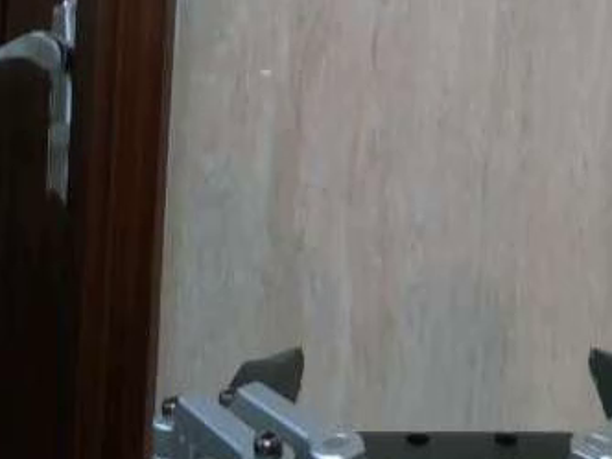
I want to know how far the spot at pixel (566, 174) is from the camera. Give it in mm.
433
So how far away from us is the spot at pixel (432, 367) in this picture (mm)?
456
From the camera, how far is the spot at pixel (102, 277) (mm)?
467
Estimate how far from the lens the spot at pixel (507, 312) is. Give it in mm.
446
